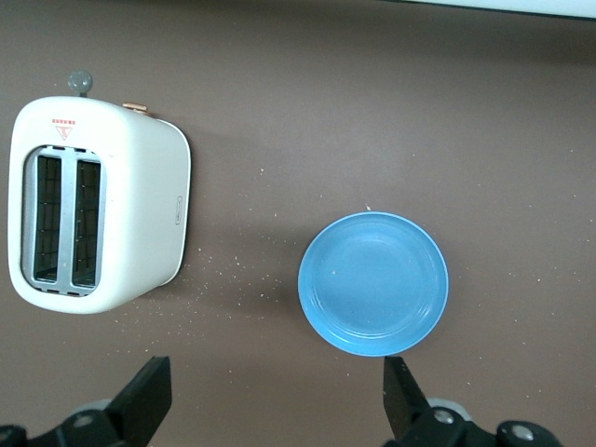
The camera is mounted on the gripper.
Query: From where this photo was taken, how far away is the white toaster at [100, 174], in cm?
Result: roughly 37.1 cm
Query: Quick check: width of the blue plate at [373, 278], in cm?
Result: roughly 19.8 cm
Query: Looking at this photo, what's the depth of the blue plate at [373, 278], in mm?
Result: roughly 498 mm
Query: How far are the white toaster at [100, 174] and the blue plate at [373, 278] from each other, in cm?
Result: roughly 35.6 cm
